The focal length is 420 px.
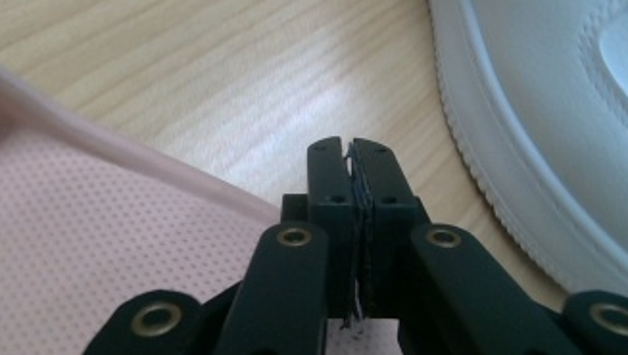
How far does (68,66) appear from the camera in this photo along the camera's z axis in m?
0.134

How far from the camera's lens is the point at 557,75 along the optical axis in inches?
4.58

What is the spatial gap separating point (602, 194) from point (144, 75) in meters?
0.143

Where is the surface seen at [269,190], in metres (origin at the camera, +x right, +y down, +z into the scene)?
(-0.014, 0.004, 0.134)

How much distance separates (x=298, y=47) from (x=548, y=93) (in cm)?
8.6

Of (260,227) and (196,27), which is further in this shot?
(196,27)

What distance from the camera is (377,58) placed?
0.164m

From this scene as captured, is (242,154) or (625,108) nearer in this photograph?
(625,108)

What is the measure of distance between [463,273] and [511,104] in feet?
0.275

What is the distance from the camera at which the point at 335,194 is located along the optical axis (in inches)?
3.36

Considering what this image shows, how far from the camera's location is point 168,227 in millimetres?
108

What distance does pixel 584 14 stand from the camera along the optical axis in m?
0.110

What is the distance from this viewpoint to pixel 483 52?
0.450 ft

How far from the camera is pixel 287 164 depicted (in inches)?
5.47

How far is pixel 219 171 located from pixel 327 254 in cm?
7.1

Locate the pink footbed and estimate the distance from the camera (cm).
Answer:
(56, 267), 9.8 cm

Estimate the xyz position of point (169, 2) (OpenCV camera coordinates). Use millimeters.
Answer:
(-52, -63, 152)

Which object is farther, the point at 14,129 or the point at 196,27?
the point at 196,27
